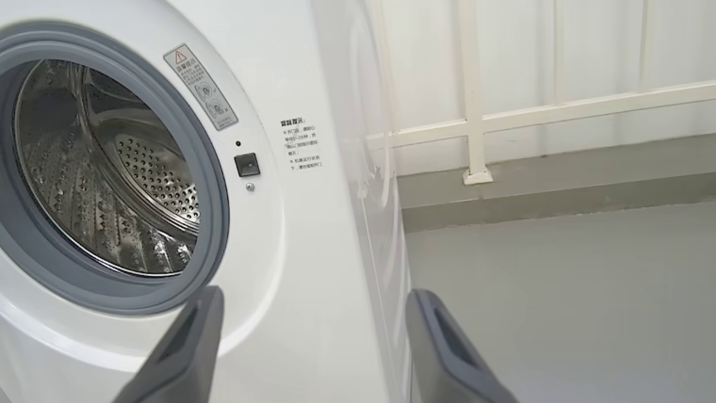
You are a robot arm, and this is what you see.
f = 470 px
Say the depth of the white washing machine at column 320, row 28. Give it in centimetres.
36.3
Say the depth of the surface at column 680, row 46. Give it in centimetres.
110.1
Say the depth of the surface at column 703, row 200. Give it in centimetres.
111.4
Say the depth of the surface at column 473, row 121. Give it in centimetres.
115.7
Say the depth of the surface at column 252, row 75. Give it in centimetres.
37.3
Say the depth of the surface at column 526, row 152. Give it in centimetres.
131.8
